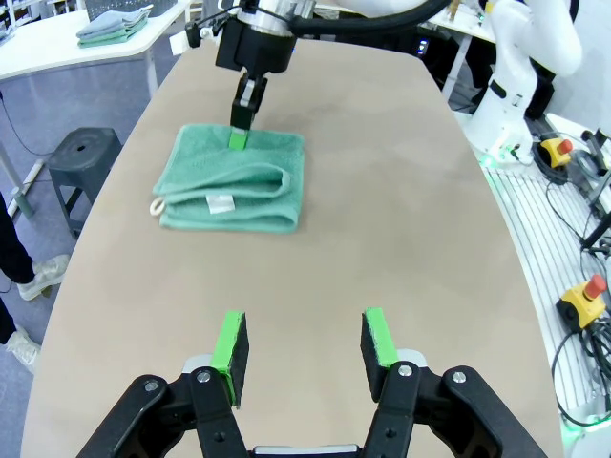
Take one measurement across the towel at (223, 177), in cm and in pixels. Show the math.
True size ~ 18.9 cm
Edge pixels: (161, 175), (302, 181)
Apparent size = sqrt((302 - 161)**2 + (181 - 175)**2) = 141 px
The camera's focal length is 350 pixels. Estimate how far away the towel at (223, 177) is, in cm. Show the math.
Distance = focal length * true size / apparent size = 350 * 18.9 / 141 = 46.9 cm
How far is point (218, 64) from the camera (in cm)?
38.8
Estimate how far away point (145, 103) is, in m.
2.062
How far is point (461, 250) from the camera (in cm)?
43.1
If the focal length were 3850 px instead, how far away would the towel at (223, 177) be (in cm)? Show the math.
Distance = focal length * true size / apparent size = 3850 * 18.9 / 141 = 516.1 cm
